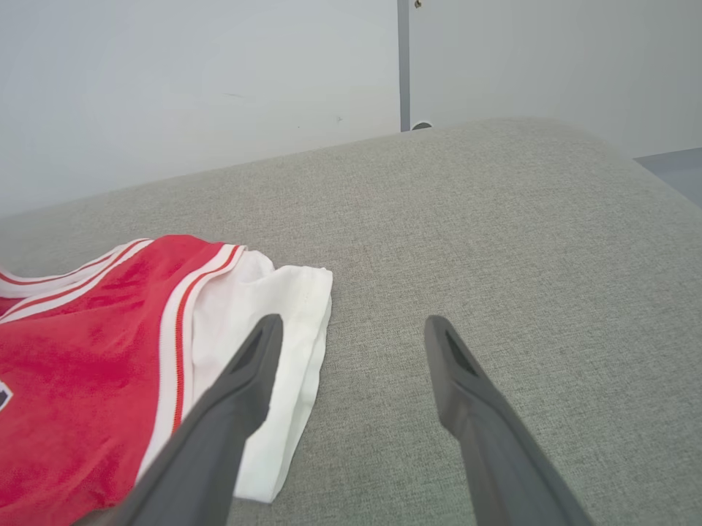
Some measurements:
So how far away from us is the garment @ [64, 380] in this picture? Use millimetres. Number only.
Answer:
180
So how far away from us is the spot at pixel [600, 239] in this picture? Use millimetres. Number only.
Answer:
249
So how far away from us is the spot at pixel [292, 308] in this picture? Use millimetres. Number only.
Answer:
197
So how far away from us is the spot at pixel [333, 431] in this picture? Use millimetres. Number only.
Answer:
175
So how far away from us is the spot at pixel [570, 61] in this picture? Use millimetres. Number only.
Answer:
615
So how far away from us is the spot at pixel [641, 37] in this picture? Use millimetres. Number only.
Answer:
606
